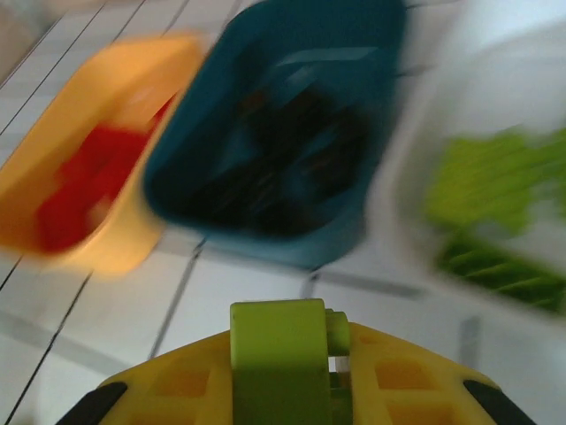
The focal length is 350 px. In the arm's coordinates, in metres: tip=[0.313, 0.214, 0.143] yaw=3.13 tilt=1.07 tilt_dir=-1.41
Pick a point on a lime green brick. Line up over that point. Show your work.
Lime green brick: pixel (276, 350)
Spot straight below the gripper: (290, 345)
Error right in the image ≈ 0.004 m
Error up in the image ≈ -0.006 m
Image right, in the arm's axes = (cos(yaw), sin(yaw)) = (cos(3.13), sin(3.13)) = (-1.000, 0.012)
Image up, in the arm's axes = (-sin(yaw), cos(yaw)) = (-0.012, -1.000)
Move = error right × image right + error up × image up = 0.004 × (-1.000, 0.012) + (-0.006) × (-0.012, -1.000) = (-0.004, 0.006) m
Target = tip + move = (0.313, 0.214) + (-0.004, 0.006) = (0.309, 0.220) m
Distance to move = √((-0.004)² + 0.006²) = 0.007 m
Lined up before the move (within 0.02 m)? 0.007 < 0.02, so yes
